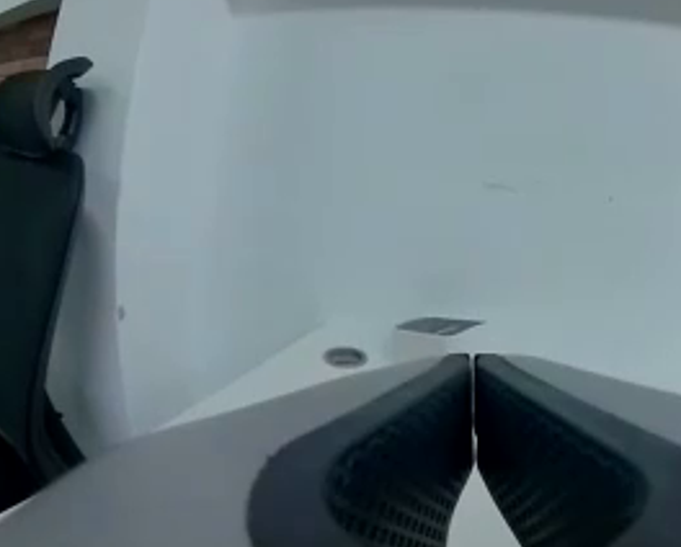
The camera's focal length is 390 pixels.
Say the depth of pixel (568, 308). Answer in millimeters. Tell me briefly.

Pixel (568, 308) has a depth from the camera of 517 millimeters.

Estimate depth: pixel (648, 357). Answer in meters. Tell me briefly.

Along the camera's viewing axis, pixel (648, 357) is 0.474 meters out.

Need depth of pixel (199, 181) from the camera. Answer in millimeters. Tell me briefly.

The distance from the camera to pixel (199, 181) is 775 millimeters.

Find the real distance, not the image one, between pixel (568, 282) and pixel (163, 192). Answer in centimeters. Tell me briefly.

Pixel (163, 192) lies at a distance from pixel (568, 282) of about 70.2 centimeters.

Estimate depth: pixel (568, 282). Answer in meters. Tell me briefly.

From where the picture was taken, pixel (568, 282) is about 0.508 meters away.

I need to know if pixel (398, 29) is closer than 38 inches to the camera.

Yep.

